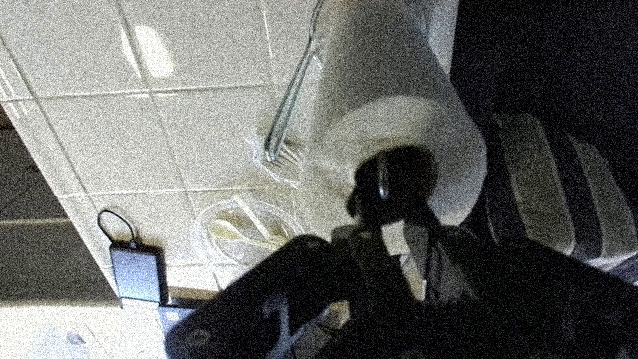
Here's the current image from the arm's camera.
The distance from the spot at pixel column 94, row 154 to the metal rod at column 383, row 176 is 0.482 m.
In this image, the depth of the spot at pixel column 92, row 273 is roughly 0.763 m.
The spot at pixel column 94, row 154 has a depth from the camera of 0.506 m.
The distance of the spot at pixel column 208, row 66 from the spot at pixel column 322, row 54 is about 0.135 m.
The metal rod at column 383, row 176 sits 0.168 m from the camera.
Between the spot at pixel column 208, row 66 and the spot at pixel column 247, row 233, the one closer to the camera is the spot at pixel column 208, row 66.
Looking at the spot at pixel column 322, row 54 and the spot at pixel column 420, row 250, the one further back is the spot at pixel column 322, row 54.
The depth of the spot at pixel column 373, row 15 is 0.242 m.
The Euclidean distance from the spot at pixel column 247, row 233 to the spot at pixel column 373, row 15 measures 0.407 m.
